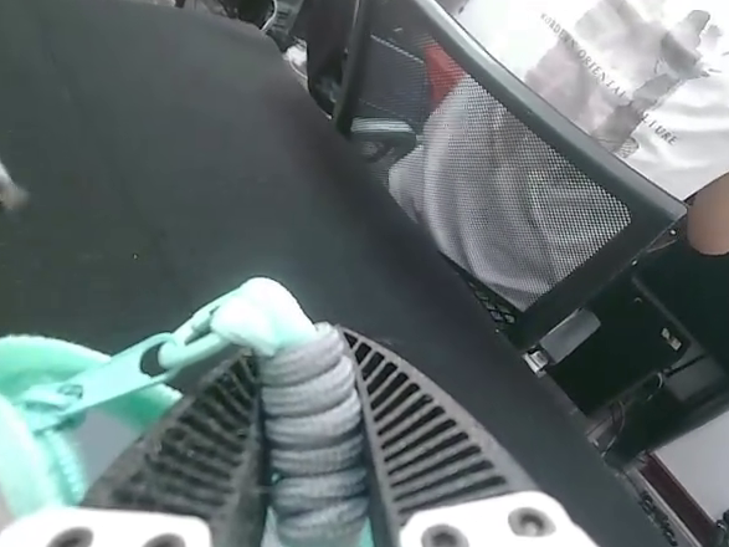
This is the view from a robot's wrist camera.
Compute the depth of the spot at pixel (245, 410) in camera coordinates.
About 4.3 inches.
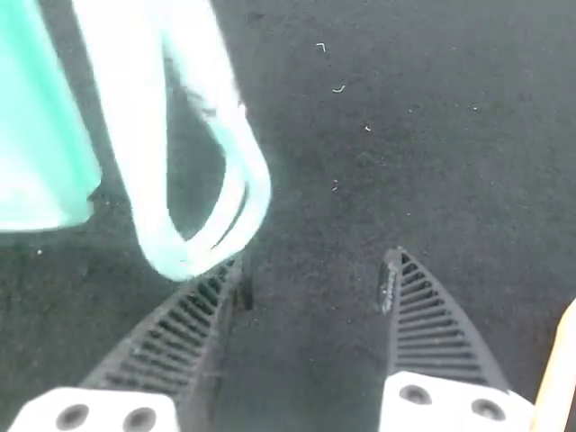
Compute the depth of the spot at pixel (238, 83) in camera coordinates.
About 9.0 inches.
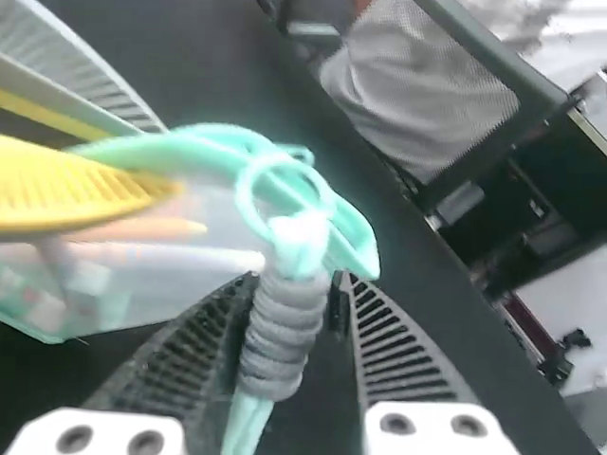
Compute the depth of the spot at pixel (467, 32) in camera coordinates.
About 19.6 inches.
